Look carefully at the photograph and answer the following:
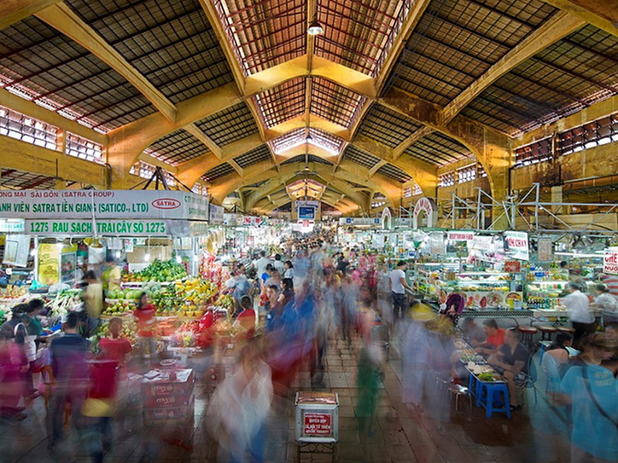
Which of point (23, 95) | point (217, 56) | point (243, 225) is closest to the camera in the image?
point (23, 95)

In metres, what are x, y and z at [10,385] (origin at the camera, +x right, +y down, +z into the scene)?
(-3.01, 1.55, 4.09)

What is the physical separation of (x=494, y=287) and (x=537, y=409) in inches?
149

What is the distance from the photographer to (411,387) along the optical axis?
190 inches

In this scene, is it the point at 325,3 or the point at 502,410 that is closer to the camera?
the point at 502,410

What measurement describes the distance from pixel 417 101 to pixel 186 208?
34.1ft

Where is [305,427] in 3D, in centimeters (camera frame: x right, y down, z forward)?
(-3, 172, 355)

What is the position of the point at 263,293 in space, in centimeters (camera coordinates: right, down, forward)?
(-96, 131, 862)

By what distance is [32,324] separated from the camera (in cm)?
521

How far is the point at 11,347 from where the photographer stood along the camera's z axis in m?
4.22

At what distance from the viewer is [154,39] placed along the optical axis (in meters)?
8.68

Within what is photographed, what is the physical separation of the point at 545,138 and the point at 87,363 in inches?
477

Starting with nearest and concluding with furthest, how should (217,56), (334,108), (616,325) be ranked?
1. (616,325)
2. (217,56)
3. (334,108)

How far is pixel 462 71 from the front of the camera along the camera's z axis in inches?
413

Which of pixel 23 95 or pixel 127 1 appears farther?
pixel 23 95

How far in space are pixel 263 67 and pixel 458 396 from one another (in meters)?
11.2

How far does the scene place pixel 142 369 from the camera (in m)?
5.34

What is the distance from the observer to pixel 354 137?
1802 cm

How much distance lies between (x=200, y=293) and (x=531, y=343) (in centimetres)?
607

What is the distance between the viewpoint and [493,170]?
519 inches

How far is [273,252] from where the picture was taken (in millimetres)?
19219

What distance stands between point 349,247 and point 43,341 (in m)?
17.5

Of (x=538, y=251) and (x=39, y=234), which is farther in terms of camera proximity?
(x=538, y=251)
